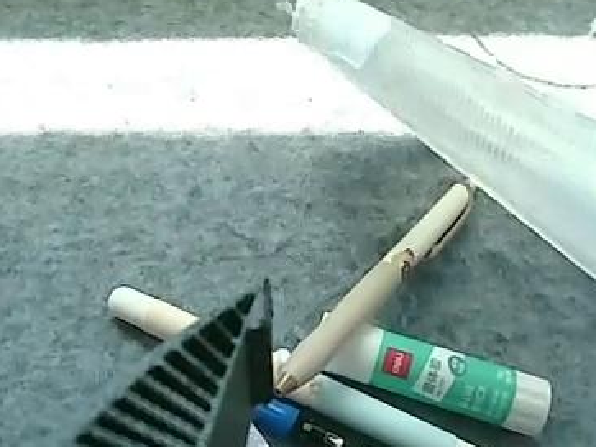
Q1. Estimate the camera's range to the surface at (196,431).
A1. The distance between the lens and the surface at (196,431) is 9.3 cm.

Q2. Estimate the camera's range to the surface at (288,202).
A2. The distance between the lens and the surface at (288,202) is 30.5 cm.

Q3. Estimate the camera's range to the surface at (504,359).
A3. The distance between the lens and the surface at (504,359) is 27.4 cm.

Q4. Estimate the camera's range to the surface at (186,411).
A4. The distance between the lens and the surface at (186,411) is 9.5 cm.

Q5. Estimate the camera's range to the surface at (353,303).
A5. The distance between the lens and the surface at (353,303) is 25.3 cm.

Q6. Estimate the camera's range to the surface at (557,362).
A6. The distance between the lens and the surface at (557,362) is 27.6 cm.

